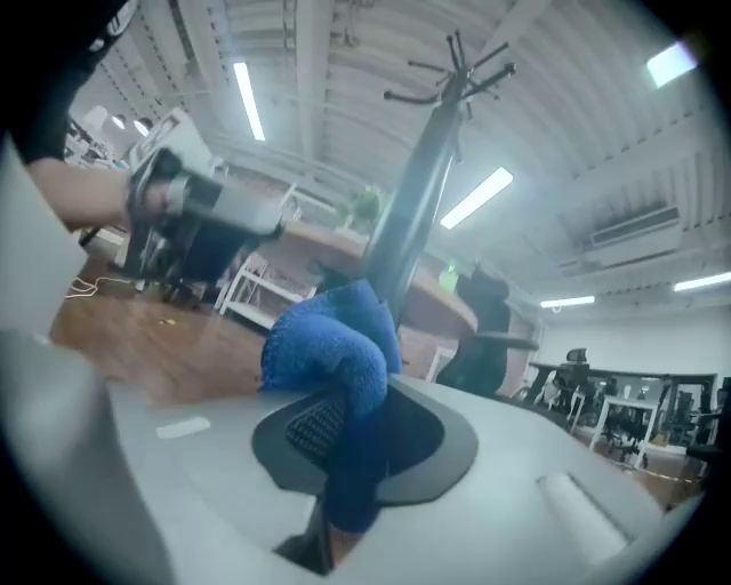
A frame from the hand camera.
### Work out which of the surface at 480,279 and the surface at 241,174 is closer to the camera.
surface at 480,279

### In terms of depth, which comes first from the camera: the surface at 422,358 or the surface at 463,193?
surface at 463,193

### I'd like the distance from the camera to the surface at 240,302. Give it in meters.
2.28

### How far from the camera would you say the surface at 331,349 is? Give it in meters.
0.09

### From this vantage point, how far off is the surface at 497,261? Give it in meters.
3.22

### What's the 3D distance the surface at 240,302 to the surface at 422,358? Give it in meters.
3.17

